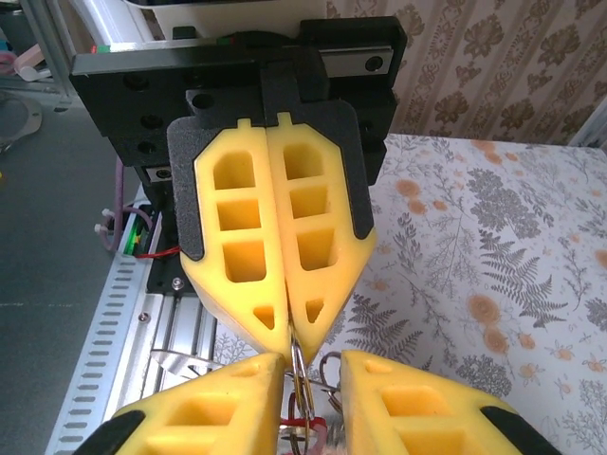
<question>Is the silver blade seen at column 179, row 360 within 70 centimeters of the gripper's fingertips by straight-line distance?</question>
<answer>Yes.</answer>
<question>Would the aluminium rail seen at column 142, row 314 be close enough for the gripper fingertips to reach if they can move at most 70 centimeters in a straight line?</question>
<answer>Yes.</answer>
